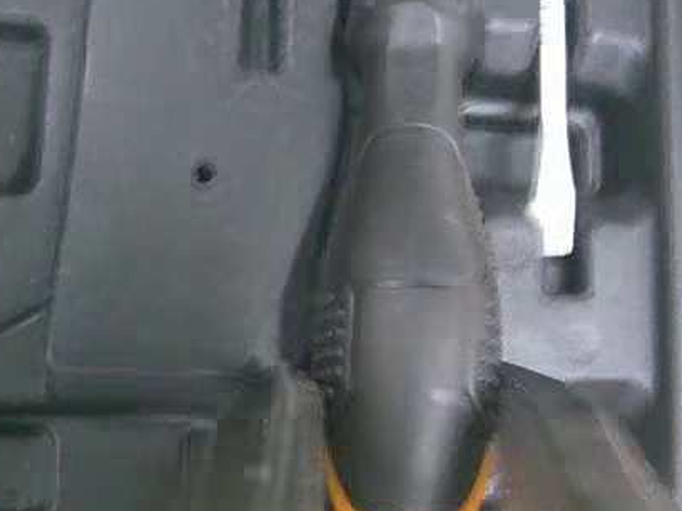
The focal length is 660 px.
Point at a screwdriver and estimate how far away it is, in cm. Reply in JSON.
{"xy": [405, 358], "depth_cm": 8.3}
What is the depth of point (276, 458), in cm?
7.0
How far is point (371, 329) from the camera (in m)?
0.084
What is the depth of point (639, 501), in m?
0.064
